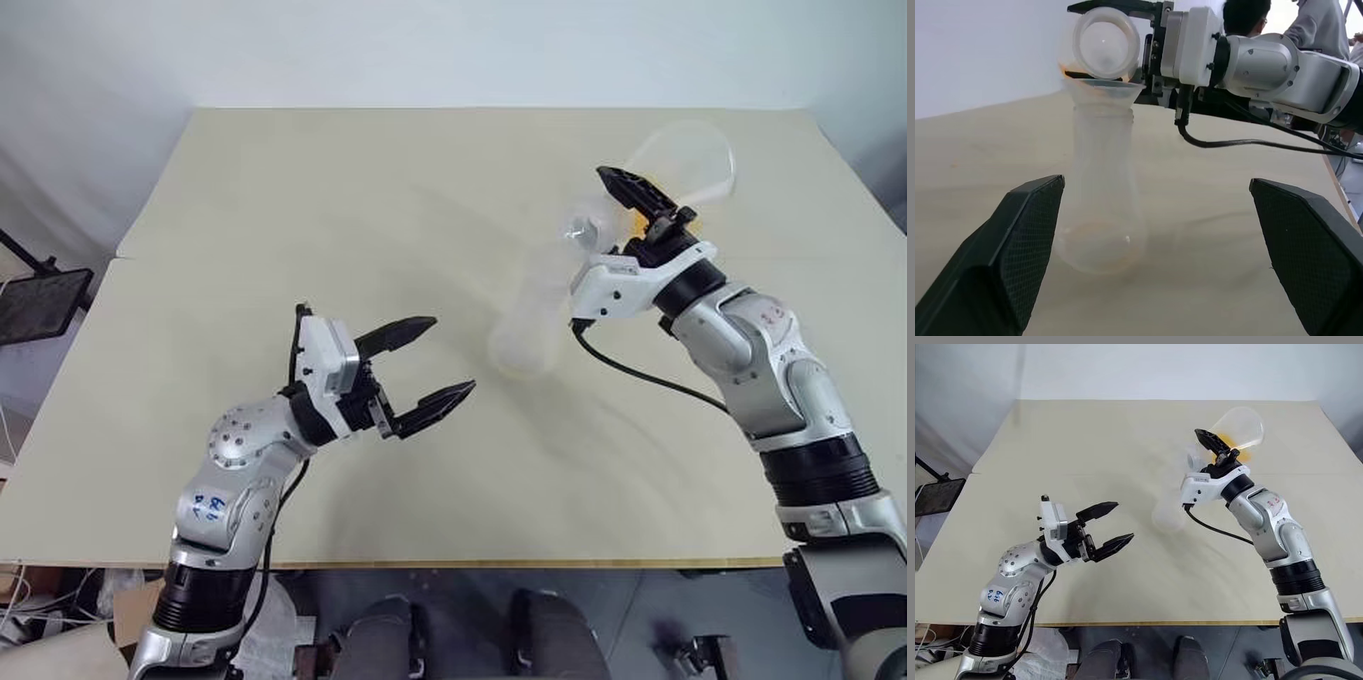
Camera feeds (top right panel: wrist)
<question>What is the Euclidean distance between the spot at pixel (1051, 208) and the spot at pixel (1354, 104) (centimetres)? Leave out the unit.</question>
<answer>29.7</answer>
<question>How far is the spot at pixel (1335, 247) from me, looking through this camera (centimetres)? Leave out the unit.</question>
<answer>6.1</answer>
<question>Tell me the distance from the viewpoint to the spot at pixel (1354, 104). (Unit: centimetres) Leave out the unit.</question>
<answer>25.8</answer>
<question>Depth ordering question: the spot at pixel (1028, 312) in front of the spot at pixel (1275, 104) relative to the camera? True or false?</question>
<answer>True.</answer>
